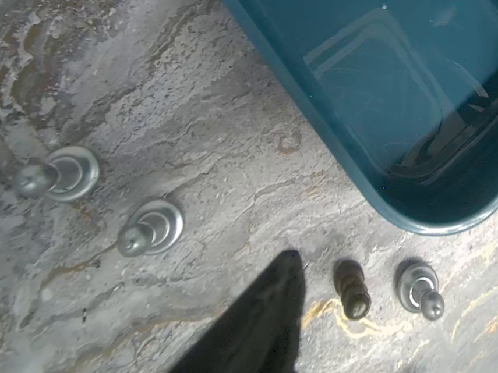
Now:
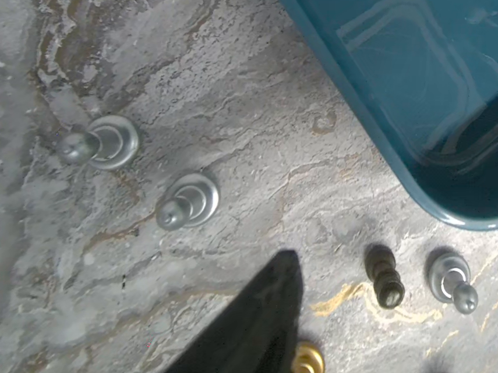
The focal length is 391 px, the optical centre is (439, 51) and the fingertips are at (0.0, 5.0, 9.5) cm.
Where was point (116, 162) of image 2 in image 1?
[76, 193]
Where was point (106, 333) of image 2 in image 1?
[65, 370]
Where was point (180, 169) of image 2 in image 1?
[143, 196]
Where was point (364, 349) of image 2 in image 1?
[335, 366]
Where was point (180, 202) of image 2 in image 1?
[142, 228]
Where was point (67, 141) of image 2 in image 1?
[24, 173]
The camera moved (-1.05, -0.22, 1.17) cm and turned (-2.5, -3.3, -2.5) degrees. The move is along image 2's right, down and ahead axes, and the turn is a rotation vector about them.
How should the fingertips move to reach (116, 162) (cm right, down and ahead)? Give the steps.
Match in image 1: (76, 193)
Lens distortion: small, but non-square pixels can throw off triangulation
Estimated depth: about 18.7 cm
Right of the camera: about -15.5 cm
Down from the camera: about 5.0 cm
From the fingertips = (right, down, depth) - fingertips = (-15.5, 5.0, 18.7) - (0.0, 5.0, 9.5) = (-15.5, 0.0, 9.2) cm
Is that point where the fingertips would close? no
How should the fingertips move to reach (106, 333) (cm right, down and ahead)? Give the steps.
Match in image 1: (65, 370)
Lens distortion: small
Corrected for the turn = (65, 370) rotated by (2.5, 3.3, 2.5) degrees = (105, 313)
Shift in y = 313 - 333 = -20 px
Pixels from centre = 313 - 51 = 262 px
Depth = (focal length * move down - pixels from centre * move ahead) / shift = (391 * (-0.22) - 262 * 1.17) / (-20) = (-86.02 - 306.54) / (-20) = -392.56 / (-20) = 19.6 cm
Right of the camera: about -16.7 cm
Down from the camera: about 13.3 cm
From the fingertips = (right, down, depth) - fingertips = (-16.7, 13.3, 19.6) - (0.0, 5.0, 9.5) = (-16.7, 8.3, 10.1) cm
Is that point where the fingertips would close? no
